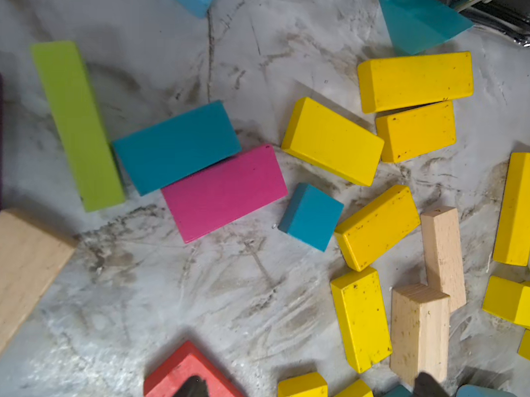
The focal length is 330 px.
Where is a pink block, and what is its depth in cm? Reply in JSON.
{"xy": [210, 199], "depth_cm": 16.6}
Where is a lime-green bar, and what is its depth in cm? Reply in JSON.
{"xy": [59, 64], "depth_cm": 12.3}
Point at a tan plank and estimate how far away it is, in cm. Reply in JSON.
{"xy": [10, 291], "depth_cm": 13.5}
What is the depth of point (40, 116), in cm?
14.5
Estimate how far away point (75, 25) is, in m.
0.15
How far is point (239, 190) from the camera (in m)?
0.17
